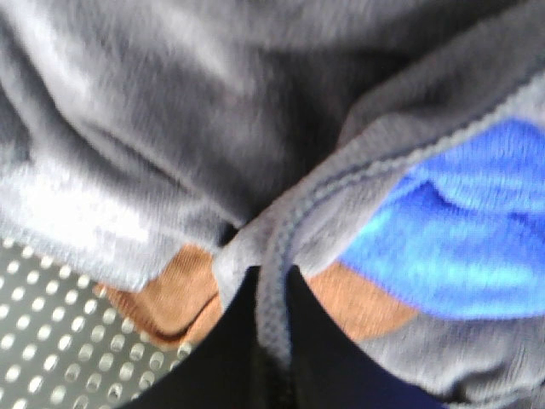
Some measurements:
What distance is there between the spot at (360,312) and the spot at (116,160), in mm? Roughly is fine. 114 mm.
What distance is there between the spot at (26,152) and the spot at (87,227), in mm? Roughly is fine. 37 mm.
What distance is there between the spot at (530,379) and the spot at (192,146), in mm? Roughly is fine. 154 mm.
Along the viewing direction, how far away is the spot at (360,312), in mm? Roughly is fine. 176 mm.
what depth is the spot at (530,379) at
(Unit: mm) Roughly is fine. 162 mm.
